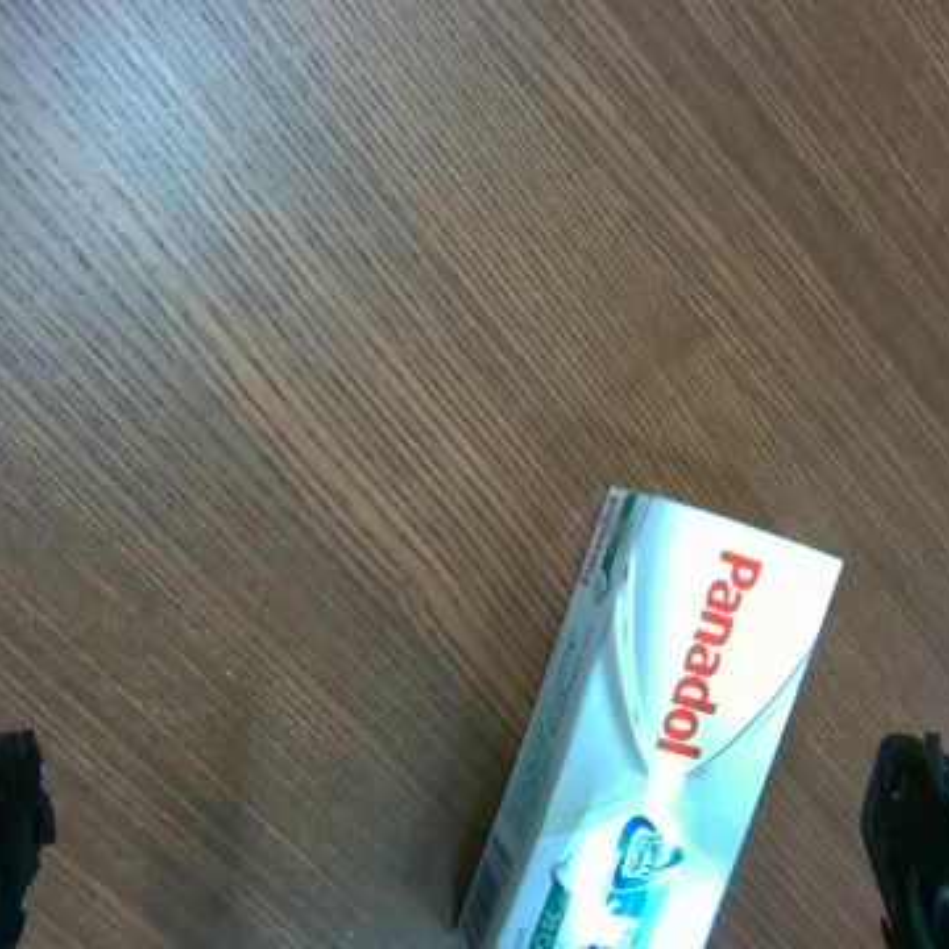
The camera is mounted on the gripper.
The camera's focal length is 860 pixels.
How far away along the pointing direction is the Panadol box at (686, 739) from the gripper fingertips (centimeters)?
7.6 centimeters
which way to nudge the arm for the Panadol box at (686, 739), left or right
right
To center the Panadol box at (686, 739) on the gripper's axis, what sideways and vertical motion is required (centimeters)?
right 5.1 centimeters / down 6.5 centimeters
